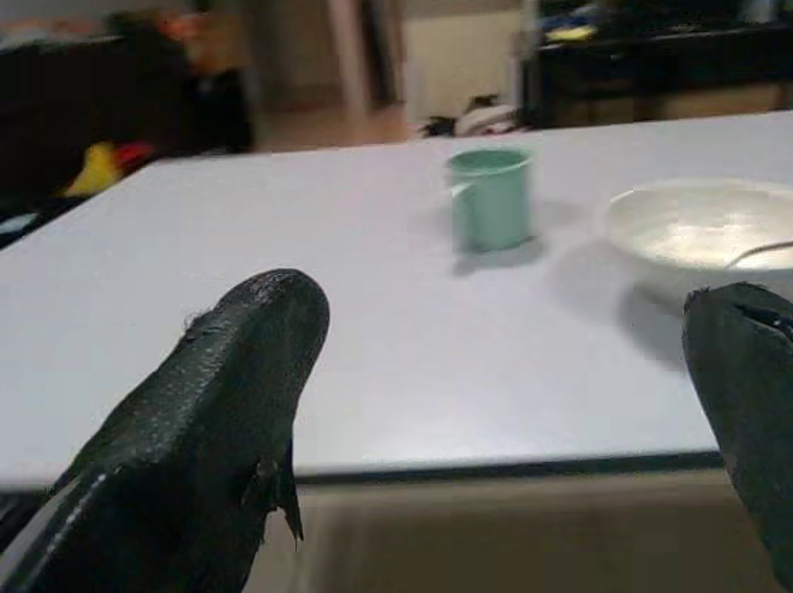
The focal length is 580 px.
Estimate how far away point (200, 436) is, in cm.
6.1
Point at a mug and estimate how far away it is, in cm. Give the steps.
Position in the image: (488, 180)
Endpoints: (453, 200), (528, 199)
Apparent span = √((528 − 453)² + (200 − 199)²) = 75 px
Real span ≈ 6.3 cm
Depth = focal length × real span / apparent span = 580 × 6.3 / 75 = 48.7 cm
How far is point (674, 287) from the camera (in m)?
0.352
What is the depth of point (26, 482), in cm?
30.7
